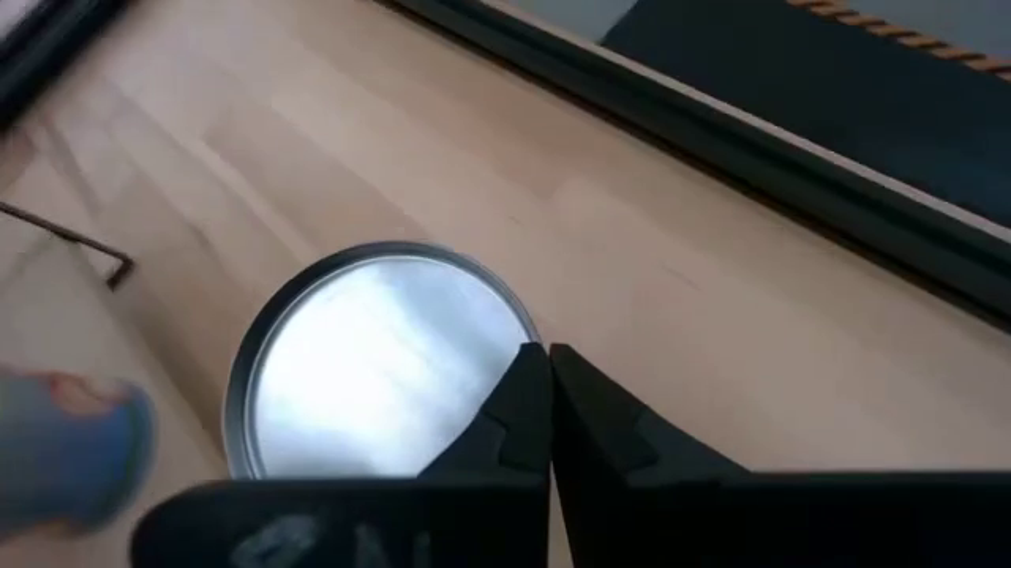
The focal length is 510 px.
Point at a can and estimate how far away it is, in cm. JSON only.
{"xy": [75, 418], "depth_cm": 21.6}
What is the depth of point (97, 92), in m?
0.42
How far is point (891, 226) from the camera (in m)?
0.20
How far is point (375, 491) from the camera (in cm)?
3.3
